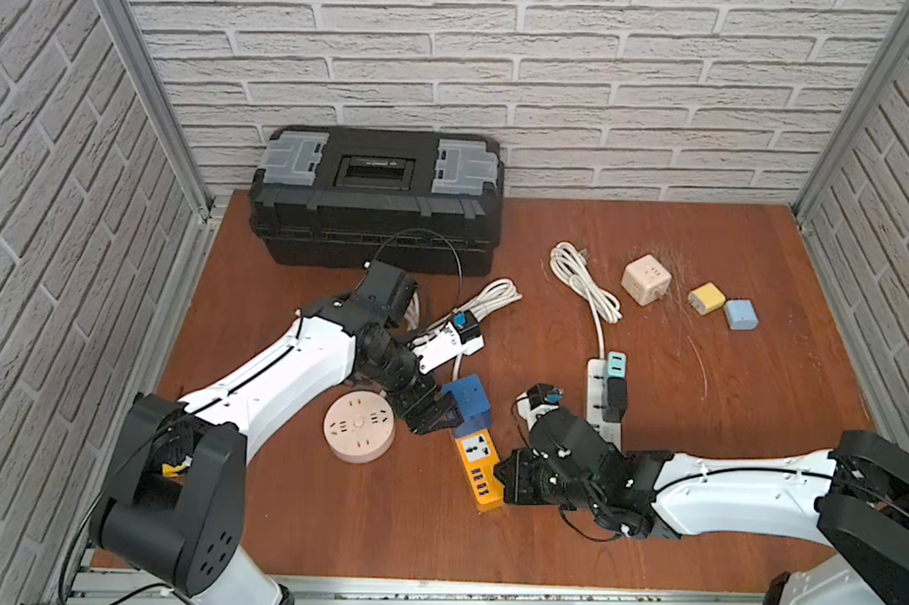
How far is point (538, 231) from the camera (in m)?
1.20
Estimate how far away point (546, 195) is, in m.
1.25
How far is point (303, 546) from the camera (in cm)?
83.7
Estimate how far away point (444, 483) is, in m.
0.89
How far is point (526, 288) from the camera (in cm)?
110.7
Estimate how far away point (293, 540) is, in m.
0.84
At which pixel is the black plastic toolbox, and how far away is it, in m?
(403, 201), 0.998 m
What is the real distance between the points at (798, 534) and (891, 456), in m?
0.10
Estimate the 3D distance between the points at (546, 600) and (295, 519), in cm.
35.3
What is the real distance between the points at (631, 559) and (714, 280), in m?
0.50
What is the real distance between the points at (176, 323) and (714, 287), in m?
0.92
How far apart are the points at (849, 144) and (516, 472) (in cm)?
84.3
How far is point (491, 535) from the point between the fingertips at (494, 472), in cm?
8.2
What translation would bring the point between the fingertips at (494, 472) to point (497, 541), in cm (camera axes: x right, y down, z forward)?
0.3, 8.6, -2.2
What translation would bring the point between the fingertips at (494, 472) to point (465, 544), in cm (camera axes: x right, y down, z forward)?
-3.9, 8.8, -2.5
